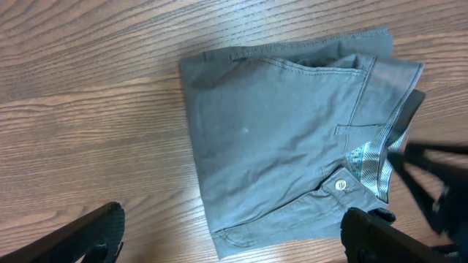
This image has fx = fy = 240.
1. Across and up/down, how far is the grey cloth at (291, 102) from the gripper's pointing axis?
right: 7.3 cm; down: 2.8 cm
